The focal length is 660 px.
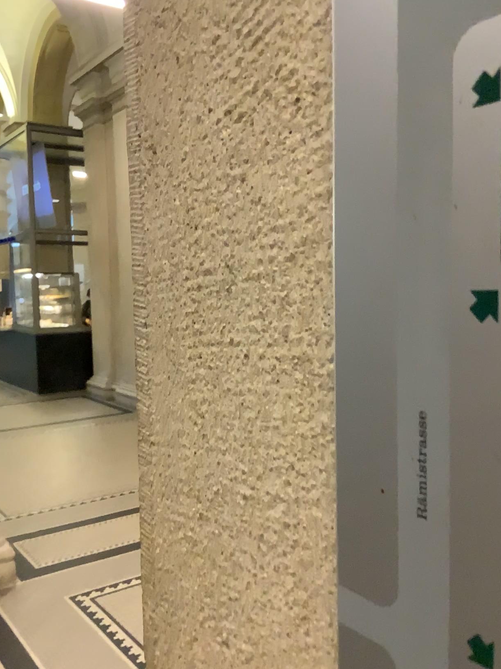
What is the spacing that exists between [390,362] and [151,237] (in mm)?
218

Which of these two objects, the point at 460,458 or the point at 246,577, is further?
the point at 246,577

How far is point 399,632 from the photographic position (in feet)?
0.79

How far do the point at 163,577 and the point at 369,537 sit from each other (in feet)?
0.72

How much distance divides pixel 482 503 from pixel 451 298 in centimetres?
7

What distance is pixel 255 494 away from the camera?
0.34m

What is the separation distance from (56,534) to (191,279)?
4253 mm

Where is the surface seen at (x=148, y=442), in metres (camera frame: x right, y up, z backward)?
(-0.07, -0.07, -0.42)

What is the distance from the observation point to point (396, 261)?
233mm

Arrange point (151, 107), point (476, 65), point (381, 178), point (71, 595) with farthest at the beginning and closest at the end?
point (71, 595)
point (151, 107)
point (381, 178)
point (476, 65)

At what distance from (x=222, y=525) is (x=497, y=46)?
273 mm

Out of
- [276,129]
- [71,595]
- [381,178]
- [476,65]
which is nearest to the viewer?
[476,65]

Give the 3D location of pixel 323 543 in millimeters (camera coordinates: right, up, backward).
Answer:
(33, -95, -299)

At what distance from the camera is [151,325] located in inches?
16.4

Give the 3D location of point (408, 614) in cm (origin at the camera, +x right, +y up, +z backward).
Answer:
(6, -10, -24)

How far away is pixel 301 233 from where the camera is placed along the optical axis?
292 mm

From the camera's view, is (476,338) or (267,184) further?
(267,184)

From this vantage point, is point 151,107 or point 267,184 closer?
point 267,184

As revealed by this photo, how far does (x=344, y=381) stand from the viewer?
0.87 feet

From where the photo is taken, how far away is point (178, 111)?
37 centimetres

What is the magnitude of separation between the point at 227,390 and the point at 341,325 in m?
0.11

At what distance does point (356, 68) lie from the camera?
0.24 metres

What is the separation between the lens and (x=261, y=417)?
1.08 feet
